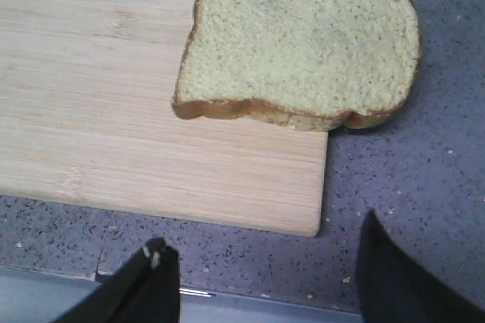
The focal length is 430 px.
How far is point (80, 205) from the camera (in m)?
0.26
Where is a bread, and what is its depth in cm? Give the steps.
Position in the image: (299, 46)
Edge pixels: (190, 34), (417, 61)
Size in the image = √((417 - 190)² + (61 - 34)²) = 229 px
True size ≈ 13.9 cm
Depth = focal length · true size / size in the image = 430 · 13.9 / 229 = 26.1 cm
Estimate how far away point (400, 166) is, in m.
0.27
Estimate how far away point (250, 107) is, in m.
0.26
